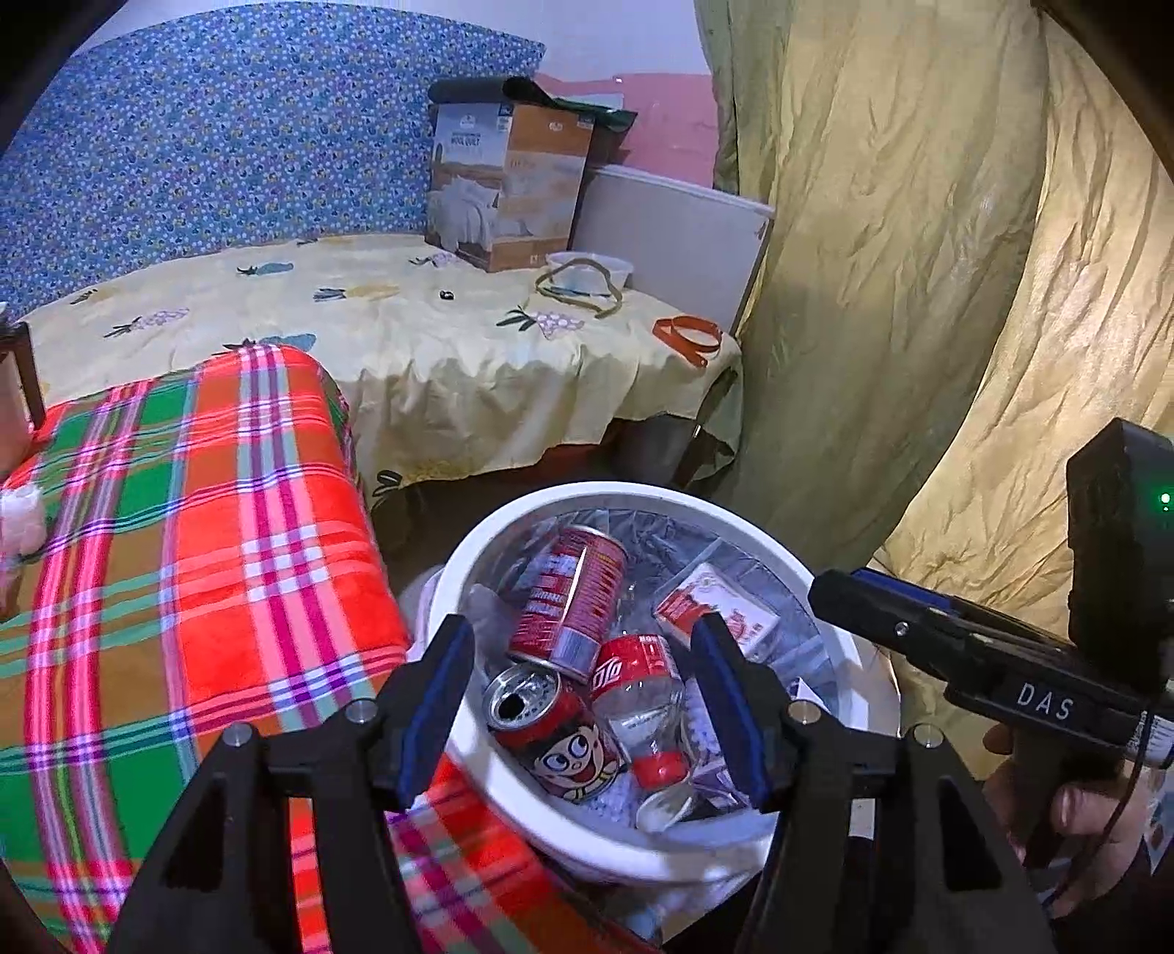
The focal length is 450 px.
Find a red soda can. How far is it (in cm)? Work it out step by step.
Location: (569, 614)
Edge pixels: (534, 585), (613, 616)
Apparent span = √((613 − 534)² + (616 − 585)²) = 85 px
Actual span ≈ 5.2 cm
Depth = focal length × actual span / apparent span = 450 × 5.2 / 85 = 27.5 cm
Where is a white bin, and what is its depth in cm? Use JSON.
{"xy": [715, 849], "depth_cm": 13.4}
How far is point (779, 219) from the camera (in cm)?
78.1
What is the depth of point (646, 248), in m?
1.104
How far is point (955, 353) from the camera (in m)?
0.582
